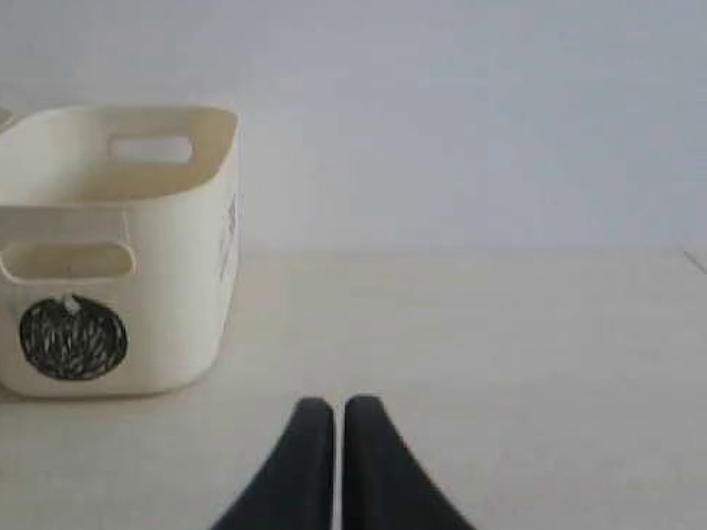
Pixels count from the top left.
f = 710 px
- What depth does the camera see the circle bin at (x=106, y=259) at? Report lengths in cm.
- Roughly 46.5 centimetres
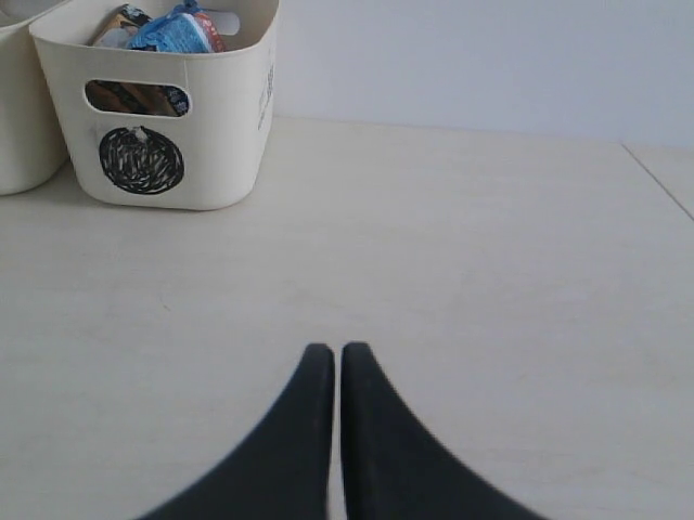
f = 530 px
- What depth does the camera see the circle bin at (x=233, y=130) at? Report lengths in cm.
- Roughly 43.7 centimetres
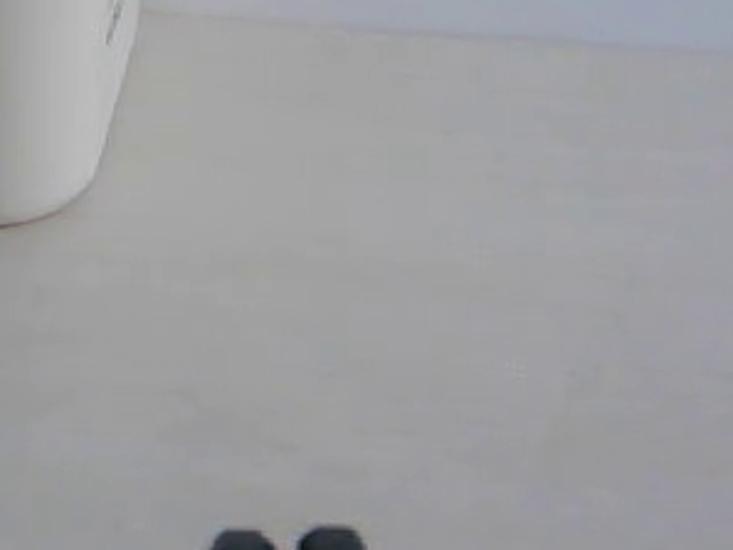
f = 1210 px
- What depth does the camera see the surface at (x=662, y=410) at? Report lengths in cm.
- Roughly 42.3 centimetres
